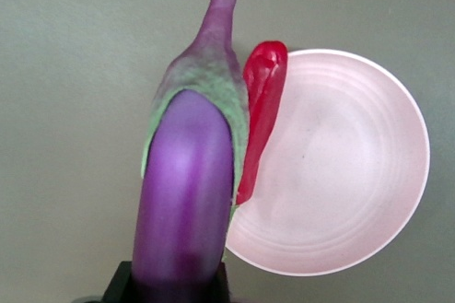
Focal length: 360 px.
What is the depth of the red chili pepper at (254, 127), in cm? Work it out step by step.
Actual span ~ 13.1 cm
Edges: (241, 204), (270, 40)
Span in the image = sqrt((270 - 241)**2 + (204 - 40)**2) = 167 px
Depth = focal length * actual span / span in the image = 360 * 13.1 / 167 = 28.2 cm
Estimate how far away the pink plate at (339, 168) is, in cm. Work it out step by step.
Actual span ~ 19.0 cm
Edges: (304, 275), (376, 64)
Span in the image = sqrt((376 - 304)**2 + (275 - 64)**2) = 223 px
Depth = focal length * actual span / span in the image = 360 * 19.0 / 223 = 30.7 cm
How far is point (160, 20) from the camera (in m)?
0.299
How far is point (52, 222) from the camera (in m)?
0.345
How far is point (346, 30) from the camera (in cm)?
29.6
